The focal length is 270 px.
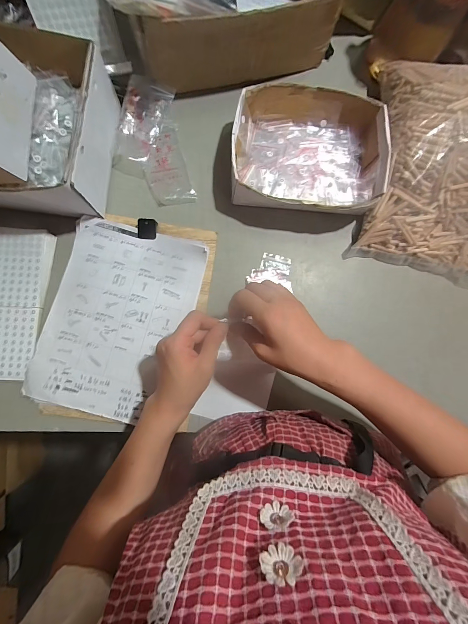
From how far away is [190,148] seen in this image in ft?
1.537

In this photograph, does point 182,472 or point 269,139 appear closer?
point 182,472

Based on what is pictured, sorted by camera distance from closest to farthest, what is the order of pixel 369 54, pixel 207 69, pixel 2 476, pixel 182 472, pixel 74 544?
pixel 74 544
pixel 182 472
pixel 207 69
pixel 369 54
pixel 2 476

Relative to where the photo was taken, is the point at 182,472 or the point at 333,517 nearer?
the point at 333,517

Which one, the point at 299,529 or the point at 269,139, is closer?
the point at 299,529

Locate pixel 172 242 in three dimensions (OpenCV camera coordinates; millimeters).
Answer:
(-101, -114, 447)

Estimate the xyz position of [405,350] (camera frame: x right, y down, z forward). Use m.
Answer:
(0.294, 0.066, 0.471)

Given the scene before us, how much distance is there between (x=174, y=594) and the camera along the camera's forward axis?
0.175 metres

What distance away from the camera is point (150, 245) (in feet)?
1.457

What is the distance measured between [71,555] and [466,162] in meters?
0.737

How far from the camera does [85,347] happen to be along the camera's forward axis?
0.419m

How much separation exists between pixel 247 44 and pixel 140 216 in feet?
1.018

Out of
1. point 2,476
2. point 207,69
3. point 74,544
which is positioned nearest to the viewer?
point 74,544

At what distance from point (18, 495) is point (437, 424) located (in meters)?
1.405

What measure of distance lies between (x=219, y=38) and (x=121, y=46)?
0.650 feet

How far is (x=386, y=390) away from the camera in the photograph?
300mm

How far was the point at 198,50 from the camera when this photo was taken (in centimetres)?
42.1

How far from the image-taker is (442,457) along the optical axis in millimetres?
279

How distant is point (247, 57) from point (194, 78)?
92mm

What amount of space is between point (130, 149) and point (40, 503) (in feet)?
4.379

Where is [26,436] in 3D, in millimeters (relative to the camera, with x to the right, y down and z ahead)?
(-786, 473, 1043)

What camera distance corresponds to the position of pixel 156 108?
45.2cm

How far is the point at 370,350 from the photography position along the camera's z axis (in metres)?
0.469
